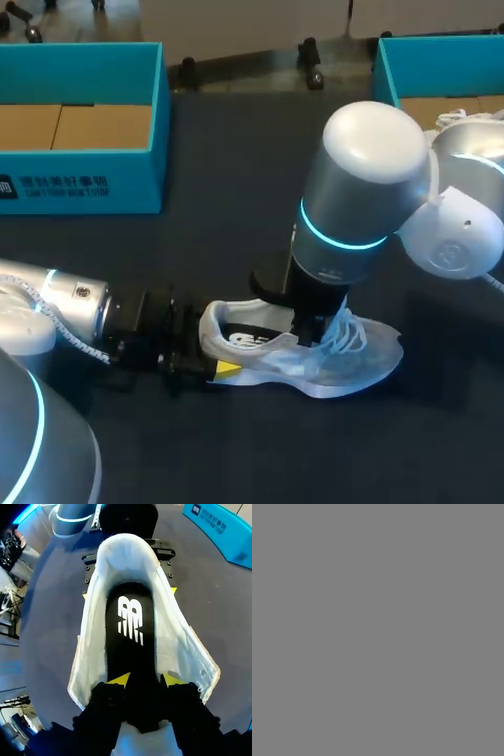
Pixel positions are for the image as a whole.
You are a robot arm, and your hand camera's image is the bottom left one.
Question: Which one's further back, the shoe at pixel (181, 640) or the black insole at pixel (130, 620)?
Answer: the black insole

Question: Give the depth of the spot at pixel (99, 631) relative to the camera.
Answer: 10.9 centimeters

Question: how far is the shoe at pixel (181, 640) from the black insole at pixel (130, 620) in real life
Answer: 6.5 centimeters

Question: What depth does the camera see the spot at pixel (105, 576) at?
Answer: 9.5 centimeters

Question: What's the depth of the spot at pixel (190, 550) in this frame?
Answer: 18.5 centimeters

